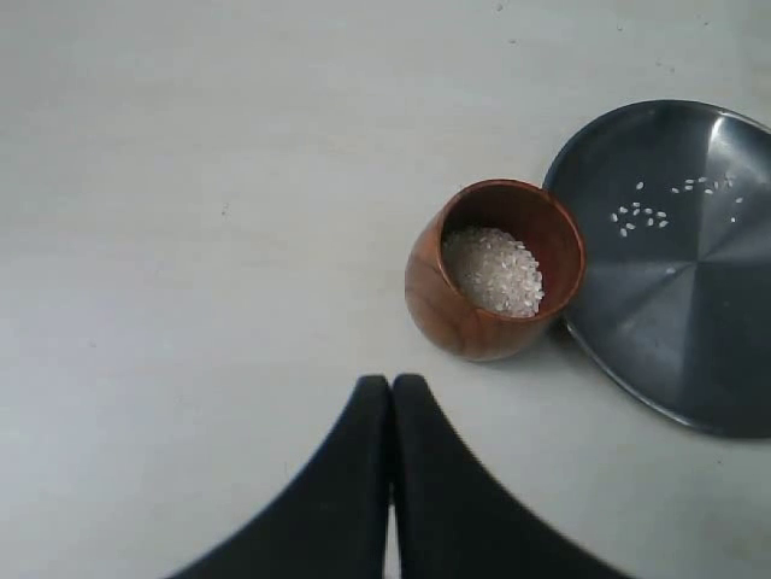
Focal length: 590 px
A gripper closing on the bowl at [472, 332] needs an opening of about 87 mm.
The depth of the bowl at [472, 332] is 253 mm.
